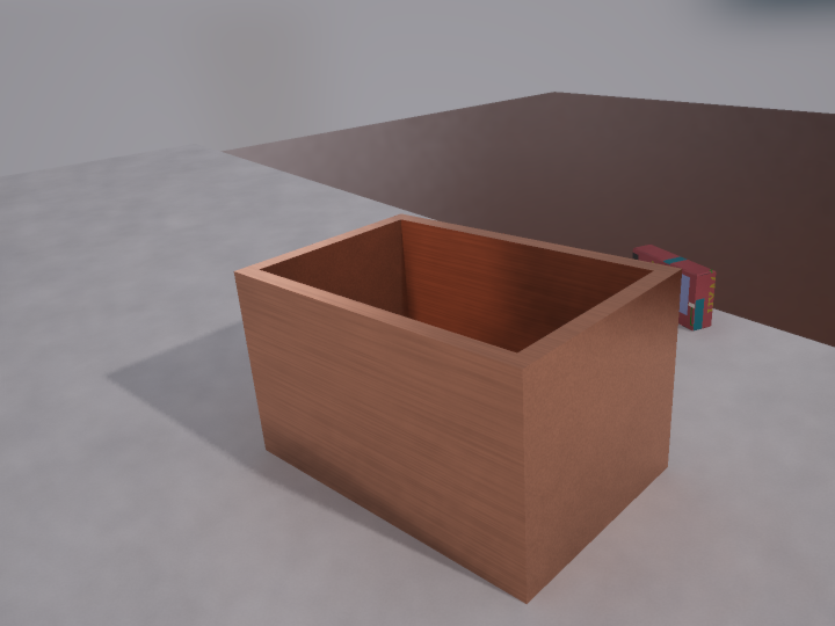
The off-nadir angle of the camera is 67 degrees.
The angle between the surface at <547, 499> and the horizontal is 90 degrees.
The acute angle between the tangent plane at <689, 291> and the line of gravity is 0 degrees.
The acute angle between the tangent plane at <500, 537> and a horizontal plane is 90 degrees.
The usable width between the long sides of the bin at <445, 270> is 9 centimetres.
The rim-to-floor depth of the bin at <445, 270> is 8 centimetres.
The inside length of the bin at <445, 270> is 14 centimetres.
